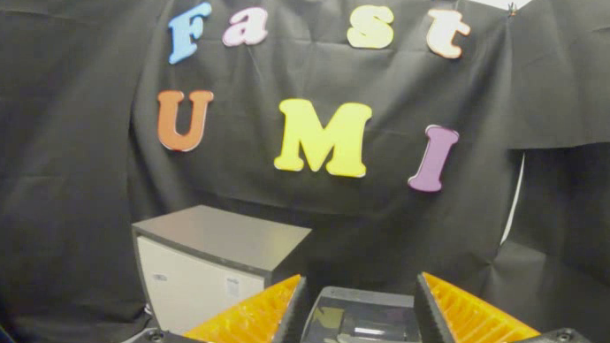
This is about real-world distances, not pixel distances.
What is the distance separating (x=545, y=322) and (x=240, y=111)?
1.378 m

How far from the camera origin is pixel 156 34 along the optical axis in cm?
106.2

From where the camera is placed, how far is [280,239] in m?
0.725

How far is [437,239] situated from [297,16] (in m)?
1.156

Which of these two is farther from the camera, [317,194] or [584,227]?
[317,194]

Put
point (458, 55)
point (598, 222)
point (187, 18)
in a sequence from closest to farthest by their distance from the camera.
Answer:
point (598, 222) < point (458, 55) < point (187, 18)

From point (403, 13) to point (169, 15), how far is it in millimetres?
1099

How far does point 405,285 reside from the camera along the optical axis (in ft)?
3.660

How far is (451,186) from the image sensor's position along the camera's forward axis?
940 millimetres

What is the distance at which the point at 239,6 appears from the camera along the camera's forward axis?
1.009 metres

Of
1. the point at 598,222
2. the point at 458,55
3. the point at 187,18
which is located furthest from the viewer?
the point at 187,18

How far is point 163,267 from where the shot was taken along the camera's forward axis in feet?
1.849

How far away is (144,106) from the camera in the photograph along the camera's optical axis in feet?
3.685

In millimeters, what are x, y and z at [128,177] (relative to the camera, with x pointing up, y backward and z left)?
(-32, -1144, 841)

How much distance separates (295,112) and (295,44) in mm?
302

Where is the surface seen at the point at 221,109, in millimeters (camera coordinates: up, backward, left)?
(277, -1079, 342)

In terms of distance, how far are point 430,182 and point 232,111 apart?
0.798 meters

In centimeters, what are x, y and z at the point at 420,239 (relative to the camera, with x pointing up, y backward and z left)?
(-31.4, -104.0, -44.9)

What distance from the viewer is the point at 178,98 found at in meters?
1.112

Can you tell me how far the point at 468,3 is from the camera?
2.582 ft

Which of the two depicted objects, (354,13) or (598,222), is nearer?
(598,222)

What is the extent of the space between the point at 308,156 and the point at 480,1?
1.005 meters

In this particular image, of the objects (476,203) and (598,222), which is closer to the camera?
(598,222)
